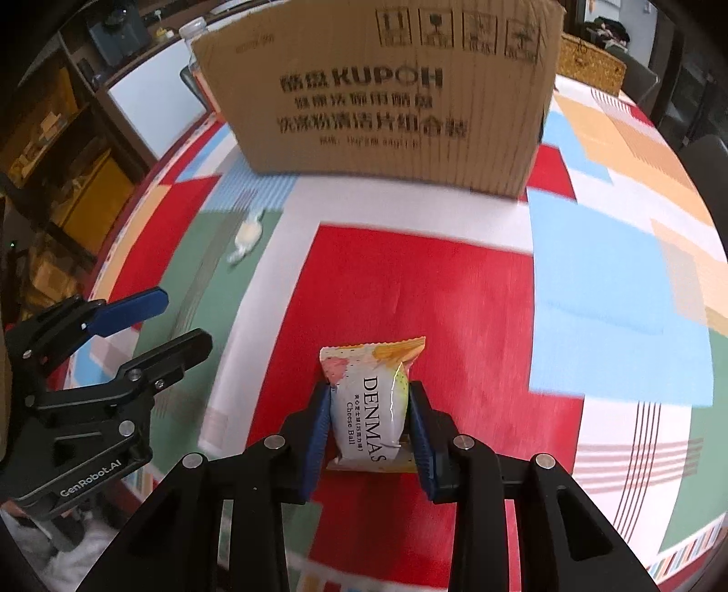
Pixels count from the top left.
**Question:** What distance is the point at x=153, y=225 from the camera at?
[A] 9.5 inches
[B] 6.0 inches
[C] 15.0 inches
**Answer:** [A]

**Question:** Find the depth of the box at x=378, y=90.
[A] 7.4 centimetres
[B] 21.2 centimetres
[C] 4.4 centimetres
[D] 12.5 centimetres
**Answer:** [D]

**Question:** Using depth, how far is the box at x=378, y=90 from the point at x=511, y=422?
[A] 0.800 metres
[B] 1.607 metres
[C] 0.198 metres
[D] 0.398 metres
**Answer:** [C]

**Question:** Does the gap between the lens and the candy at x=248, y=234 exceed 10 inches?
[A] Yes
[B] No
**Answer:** [B]

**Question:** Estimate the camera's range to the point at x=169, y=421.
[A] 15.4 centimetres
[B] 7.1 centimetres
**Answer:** [A]

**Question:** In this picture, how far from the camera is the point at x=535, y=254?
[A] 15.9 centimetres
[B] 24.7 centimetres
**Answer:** [A]

